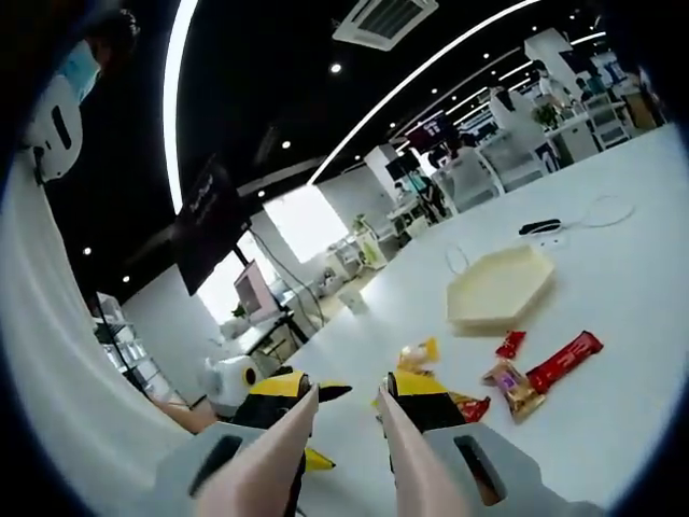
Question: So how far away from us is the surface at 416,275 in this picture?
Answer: 0.67 m

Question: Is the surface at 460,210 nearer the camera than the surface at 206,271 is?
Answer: no

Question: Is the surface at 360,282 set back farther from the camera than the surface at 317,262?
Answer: no

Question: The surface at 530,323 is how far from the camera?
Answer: 0.23 m

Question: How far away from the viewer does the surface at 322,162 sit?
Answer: 4.80 m

